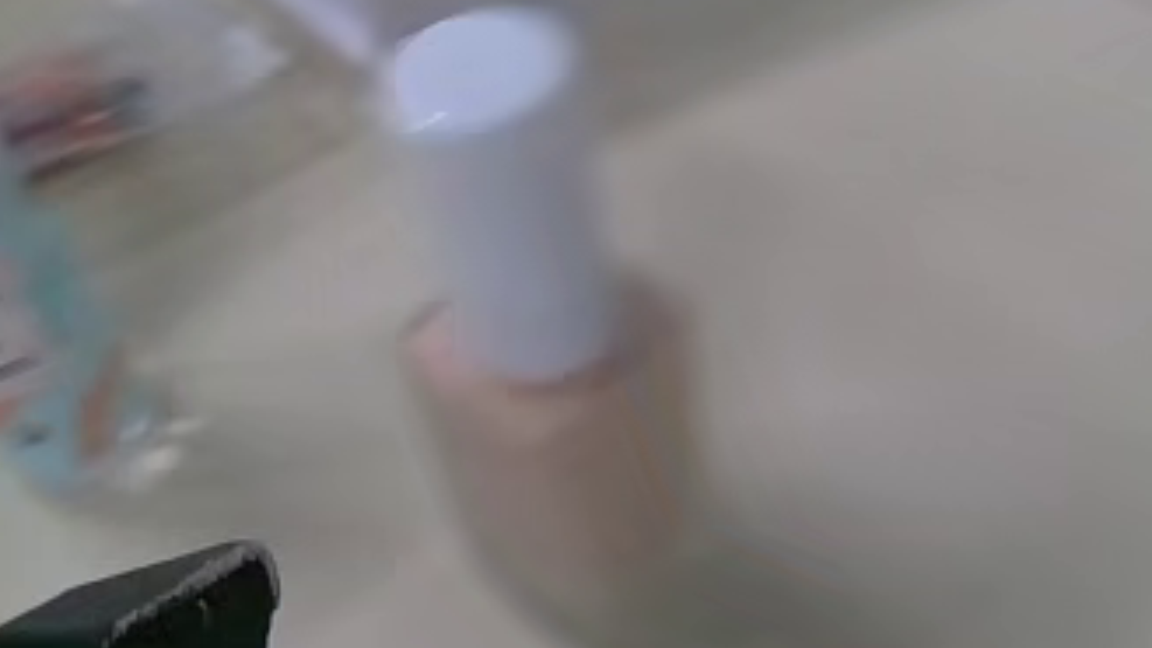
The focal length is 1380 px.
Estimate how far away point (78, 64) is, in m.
0.345
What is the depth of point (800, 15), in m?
0.331
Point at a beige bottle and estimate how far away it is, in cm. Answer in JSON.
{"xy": [544, 366], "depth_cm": 17.9}
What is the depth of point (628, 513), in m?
0.204
